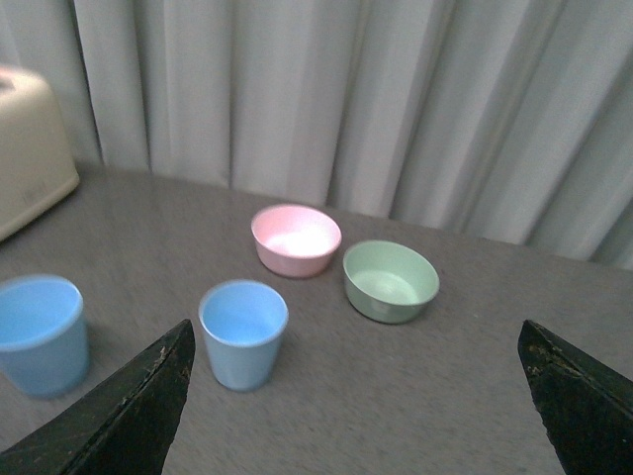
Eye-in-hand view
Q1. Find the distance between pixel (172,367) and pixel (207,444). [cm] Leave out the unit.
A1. 29.2

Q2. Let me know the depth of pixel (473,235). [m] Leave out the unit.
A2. 0.737

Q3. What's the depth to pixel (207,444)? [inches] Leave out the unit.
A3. 13.0

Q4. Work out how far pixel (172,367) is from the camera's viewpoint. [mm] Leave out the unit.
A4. 85

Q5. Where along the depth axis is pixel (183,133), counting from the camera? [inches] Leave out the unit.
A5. 24.8

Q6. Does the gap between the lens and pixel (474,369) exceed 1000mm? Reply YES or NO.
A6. NO

